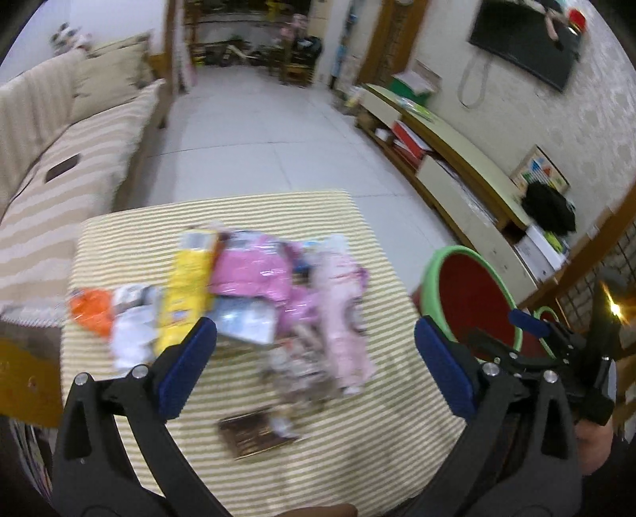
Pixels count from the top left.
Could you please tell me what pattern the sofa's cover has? The sofa's cover has broad stripes in beige and off-white tones.
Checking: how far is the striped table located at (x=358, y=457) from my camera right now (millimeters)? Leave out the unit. 199
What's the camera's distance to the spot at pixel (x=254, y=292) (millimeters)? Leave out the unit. 234
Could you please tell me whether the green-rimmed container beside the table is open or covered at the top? Open at the top
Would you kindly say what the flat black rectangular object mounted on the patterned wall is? A television
